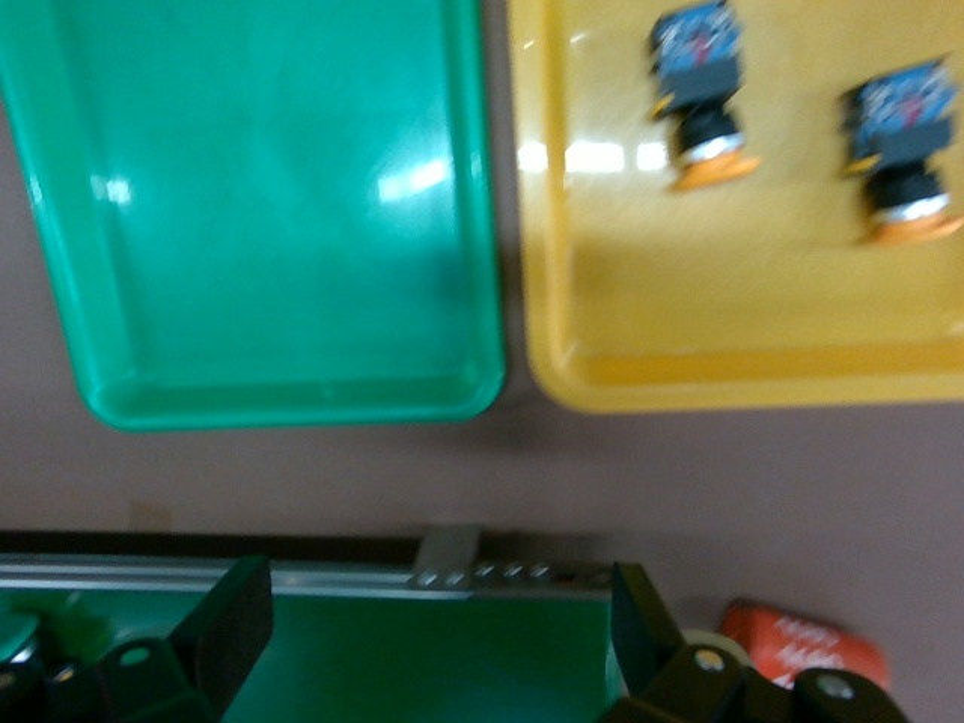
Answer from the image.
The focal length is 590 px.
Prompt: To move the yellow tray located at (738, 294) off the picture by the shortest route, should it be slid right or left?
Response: right

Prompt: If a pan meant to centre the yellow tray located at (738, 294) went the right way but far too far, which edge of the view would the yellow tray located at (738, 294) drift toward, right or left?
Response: left

